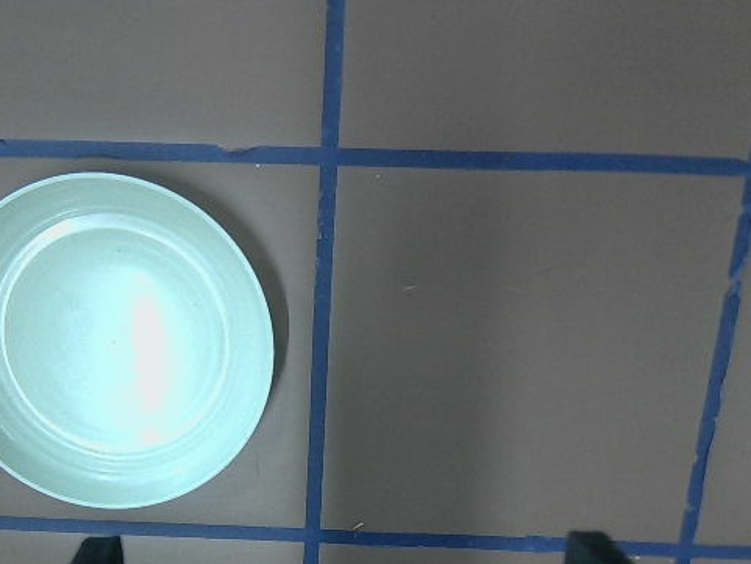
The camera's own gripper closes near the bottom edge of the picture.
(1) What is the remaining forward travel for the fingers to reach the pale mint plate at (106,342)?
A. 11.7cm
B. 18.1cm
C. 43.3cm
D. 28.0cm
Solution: D
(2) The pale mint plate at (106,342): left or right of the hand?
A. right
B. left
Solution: B
